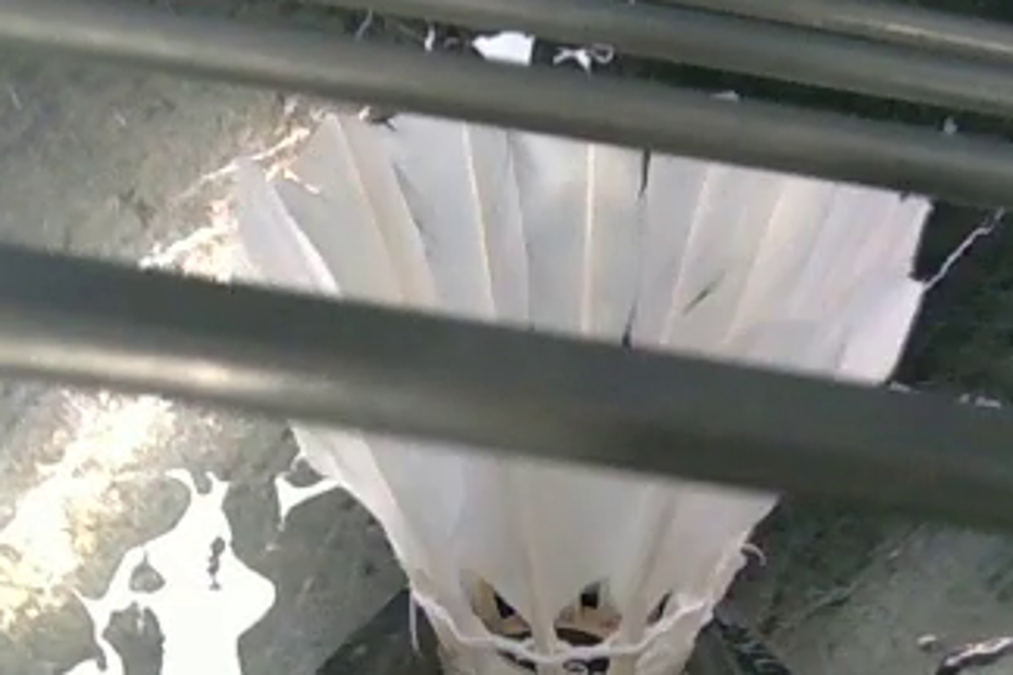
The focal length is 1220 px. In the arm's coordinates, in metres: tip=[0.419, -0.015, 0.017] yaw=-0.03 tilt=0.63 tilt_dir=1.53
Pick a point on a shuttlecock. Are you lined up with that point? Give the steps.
Shuttlecock: pixel (567, 582)
Going straight down, the gripper lands at: (561, 625)
Gap right in the picture: about 0.000 m
Gap up in the picture: about 0.017 m
Picture right, in the arm's axes = (cos(yaw), sin(yaw)) = (cos(-0.03), sin(-0.03)) = (1.000, -0.030)
Picture up, in the arm's axes = (-sin(yaw), cos(yaw)) = (0.030, 1.000)
Move = gap right * picture right + gap up * picture up = 0.000 * (1.000, -0.030) + 0.017 * (0.030, 1.000) = (0.001, 0.017) m
Target = tip + move = (0.419, -0.015) + (0.001, 0.017) = (0.420, 0.002) m
Distance to move = sqrt(0.001^2 + 0.017^2) = 0.017 m
Lined up (within 0.02 m)? 0.017 < 0.02, so yes
